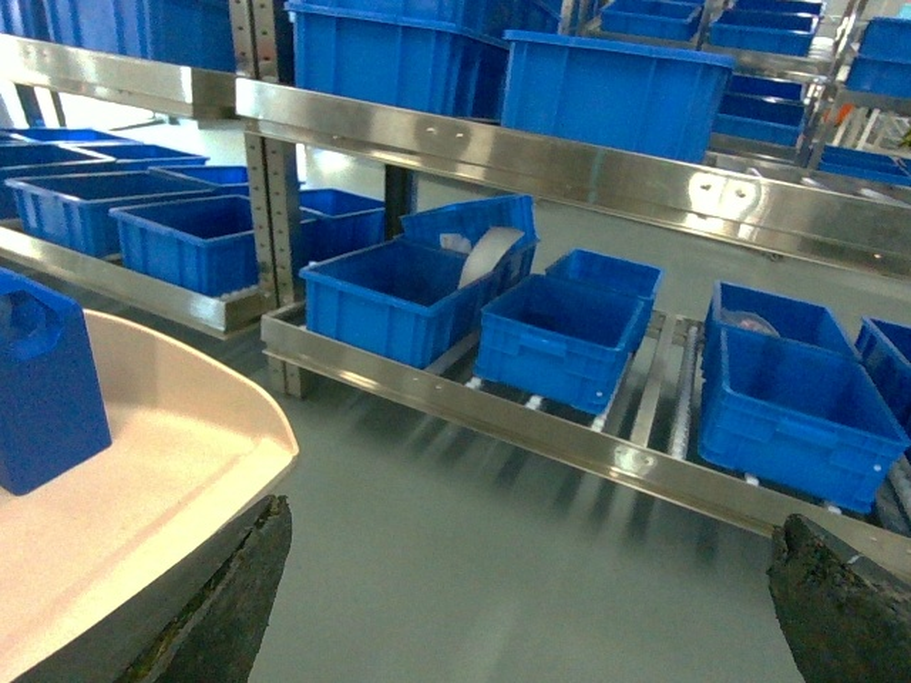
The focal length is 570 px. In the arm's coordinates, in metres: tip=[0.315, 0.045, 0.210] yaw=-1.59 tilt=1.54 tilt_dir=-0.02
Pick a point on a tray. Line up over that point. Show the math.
Tray: at (204, 441)
Where the gripper would land: below the image
Offset right in the image ≈ -0.138 m
Offset up in the image ≈ 0.151 m
Image right, in the arm's axes = (cos(yaw), sin(yaw)) = (cos(-1.59), sin(-1.59)) = (-0.019, -1.000)
Image up, in the arm's axes = (-sin(yaw), cos(yaw)) = (1.000, -0.019)
Move = offset right × image right + offset up × image up = -0.138 × (-0.019, -1.000) + 0.151 × (1.000, -0.019) = (0.154, 0.135) m
Target = tip + move = (0.315, 0.045) + (0.154, 0.135) = (0.469, 0.180) m
Distance to move = √(0.154² + 0.135²) = 0.205 m
Already lined up (within 0.02 m)? 0.205 ≥ 0.02, so no
